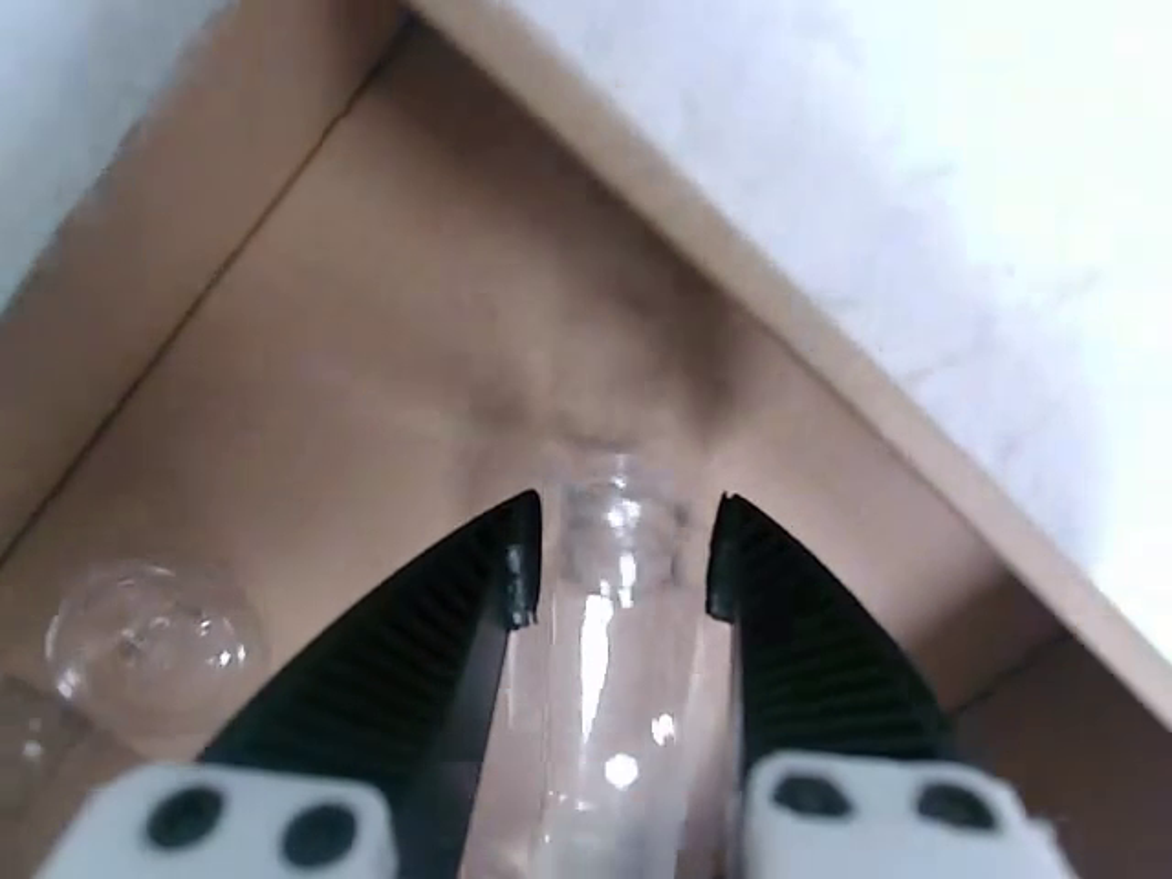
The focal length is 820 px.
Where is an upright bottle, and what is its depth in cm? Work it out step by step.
Location: (145, 632)
Edges: (46, 651), (266, 651)
Size in the image = 266 - 46 = 220 px
True size ≈ 4.2 cm
Distance = focal length · true size / size in the image = 820 · 4.2 / 220 = 15.7 cm
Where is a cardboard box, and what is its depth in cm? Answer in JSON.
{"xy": [277, 257], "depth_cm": 13.5}
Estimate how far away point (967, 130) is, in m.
0.128
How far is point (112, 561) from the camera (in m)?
0.152
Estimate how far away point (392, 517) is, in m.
0.150
